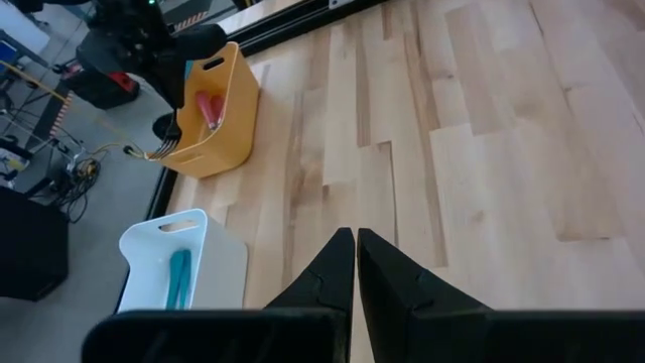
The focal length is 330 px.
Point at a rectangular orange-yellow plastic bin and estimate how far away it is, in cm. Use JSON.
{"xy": [212, 151], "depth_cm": 43.4}
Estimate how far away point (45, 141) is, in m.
2.815
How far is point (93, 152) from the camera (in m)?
2.683
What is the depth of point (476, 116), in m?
0.354
